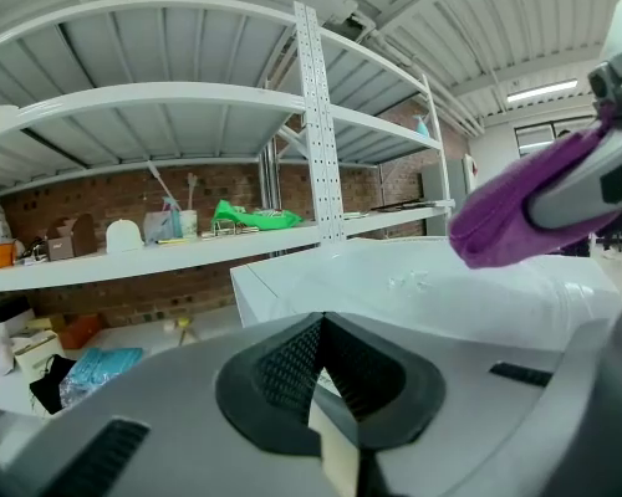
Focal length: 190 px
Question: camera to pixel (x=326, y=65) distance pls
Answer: 71.3 centimetres from the camera.

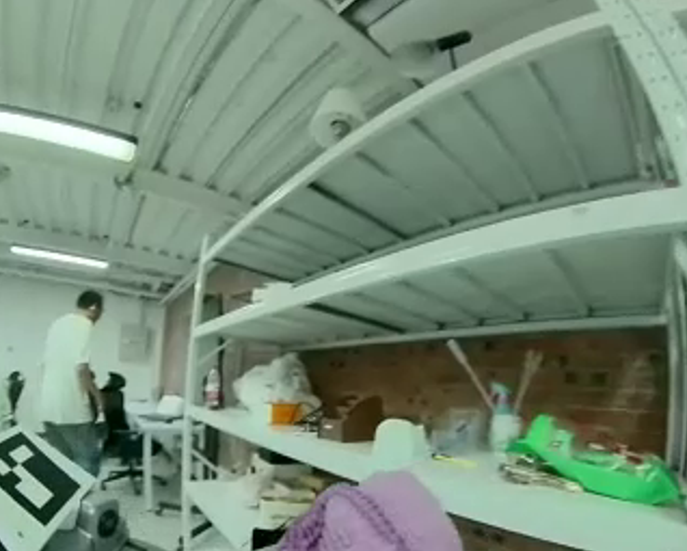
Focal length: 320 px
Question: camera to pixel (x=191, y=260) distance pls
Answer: 463.0 centimetres from the camera.

